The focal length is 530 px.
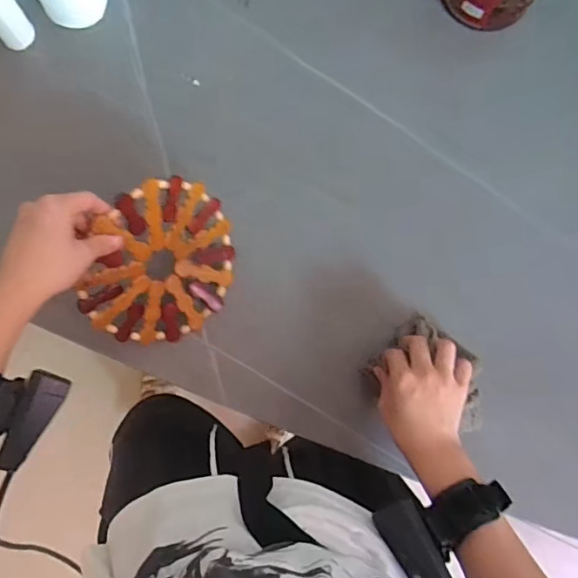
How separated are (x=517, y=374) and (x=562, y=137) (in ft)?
1.066

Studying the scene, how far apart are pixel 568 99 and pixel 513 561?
19.95 inches

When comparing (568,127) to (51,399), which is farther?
(568,127)

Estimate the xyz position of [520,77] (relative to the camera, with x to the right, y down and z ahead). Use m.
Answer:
(0.279, -0.258, 0.681)

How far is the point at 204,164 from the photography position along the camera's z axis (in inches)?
21.75

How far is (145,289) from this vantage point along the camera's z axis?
1.548 ft

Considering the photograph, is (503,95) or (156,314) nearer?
(156,314)

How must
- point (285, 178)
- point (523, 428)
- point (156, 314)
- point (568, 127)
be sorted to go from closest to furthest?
point (156, 314) → point (285, 178) → point (568, 127) → point (523, 428)

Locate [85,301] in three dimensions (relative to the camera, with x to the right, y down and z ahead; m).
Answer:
(-0.180, 0.011, 0.447)

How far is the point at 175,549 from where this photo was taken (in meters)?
0.389

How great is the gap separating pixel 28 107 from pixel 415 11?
495mm

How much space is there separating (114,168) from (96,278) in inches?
6.72

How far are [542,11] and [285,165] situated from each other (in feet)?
1.183

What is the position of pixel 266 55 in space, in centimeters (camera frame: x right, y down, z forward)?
(-2.6, -24.9, 56.7)

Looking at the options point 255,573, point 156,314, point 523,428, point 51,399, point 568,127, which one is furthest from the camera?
point 523,428

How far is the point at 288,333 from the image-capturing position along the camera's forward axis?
0.549m

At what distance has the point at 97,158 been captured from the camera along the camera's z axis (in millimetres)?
558

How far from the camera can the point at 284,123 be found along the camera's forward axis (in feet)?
1.806

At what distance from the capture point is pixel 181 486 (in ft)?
1.425

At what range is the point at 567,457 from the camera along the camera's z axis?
75.5cm

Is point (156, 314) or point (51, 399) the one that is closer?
point (51, 399)

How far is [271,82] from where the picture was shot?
558 millimetres

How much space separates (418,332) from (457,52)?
40.3 centimetres
